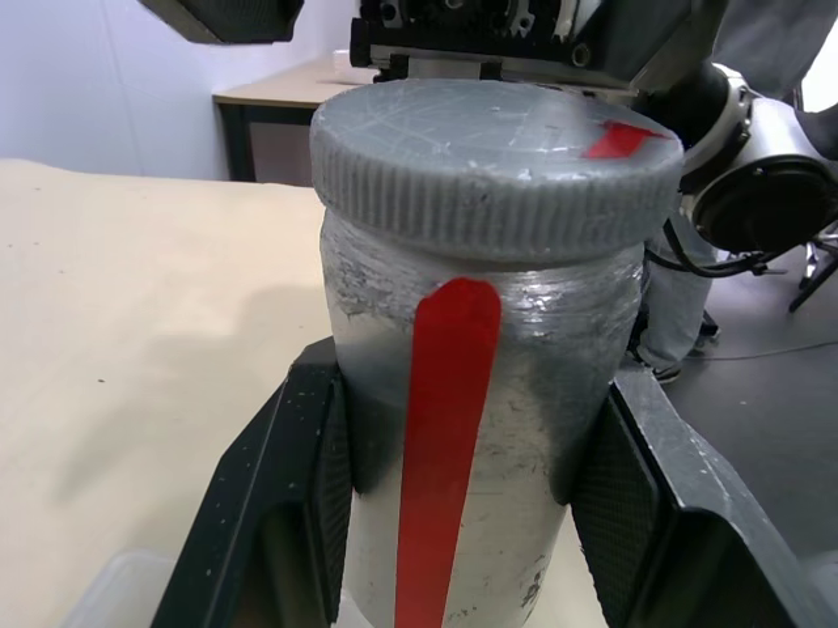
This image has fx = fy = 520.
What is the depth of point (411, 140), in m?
0.060
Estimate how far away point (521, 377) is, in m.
0.062
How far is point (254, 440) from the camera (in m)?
0.065
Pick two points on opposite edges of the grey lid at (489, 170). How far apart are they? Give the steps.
Real size ≈ 4.3 cm
Endpoints: (312, 153), (675, 188)
Size in the image = sqrt((675 - 312)^2 + (188 - 153)^2) = 365 px
